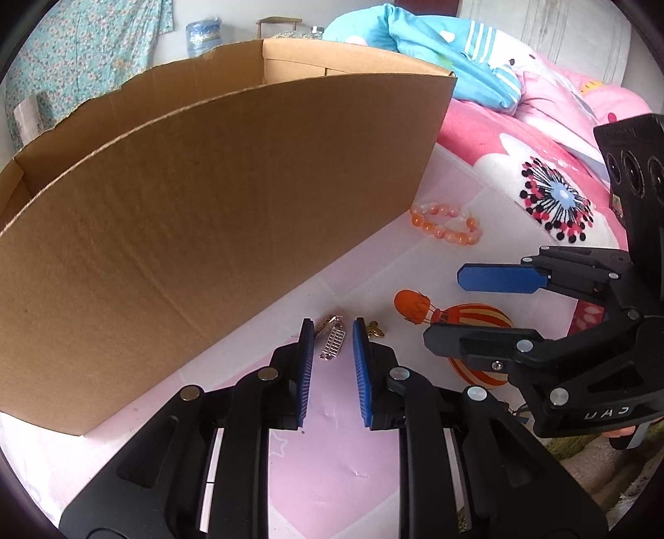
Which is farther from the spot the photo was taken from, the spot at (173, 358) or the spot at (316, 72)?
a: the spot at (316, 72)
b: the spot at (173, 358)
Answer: a
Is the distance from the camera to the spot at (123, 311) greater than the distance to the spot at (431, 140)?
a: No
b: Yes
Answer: a
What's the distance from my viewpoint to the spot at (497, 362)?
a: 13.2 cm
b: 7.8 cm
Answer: b
